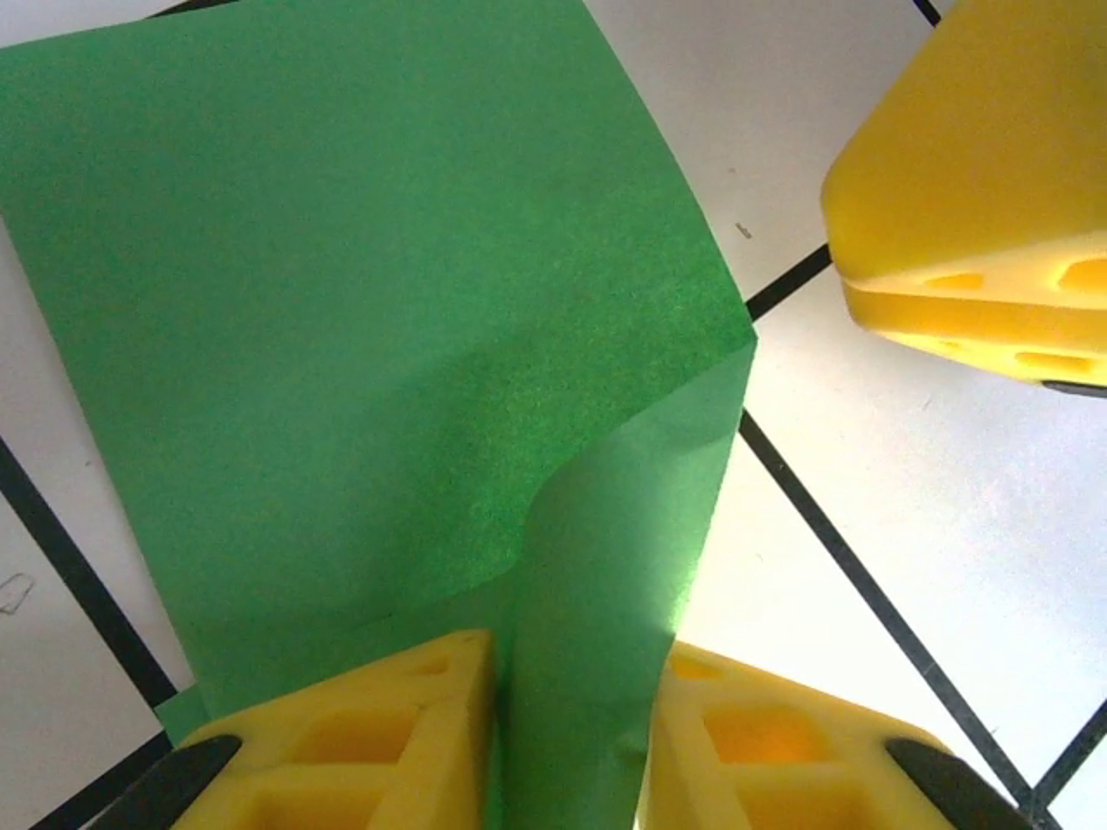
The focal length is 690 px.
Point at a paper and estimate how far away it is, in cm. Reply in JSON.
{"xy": [364, 293], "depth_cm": 11.0}
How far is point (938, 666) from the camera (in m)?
0.12
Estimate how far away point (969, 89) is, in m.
0.06
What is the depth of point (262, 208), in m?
0.11
